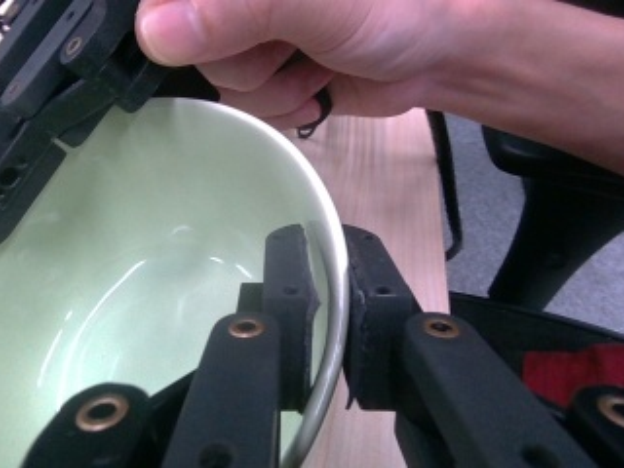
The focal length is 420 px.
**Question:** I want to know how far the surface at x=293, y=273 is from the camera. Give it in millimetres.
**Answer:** 83 mm

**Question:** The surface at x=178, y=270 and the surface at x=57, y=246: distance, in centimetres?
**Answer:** 4.6 cm

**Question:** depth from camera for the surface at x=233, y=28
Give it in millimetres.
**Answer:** 104 mm

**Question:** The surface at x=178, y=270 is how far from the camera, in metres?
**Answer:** 0.170 m

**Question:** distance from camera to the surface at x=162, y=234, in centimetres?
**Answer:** 16.8 cm

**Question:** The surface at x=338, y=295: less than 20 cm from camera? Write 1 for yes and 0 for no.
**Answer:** 1

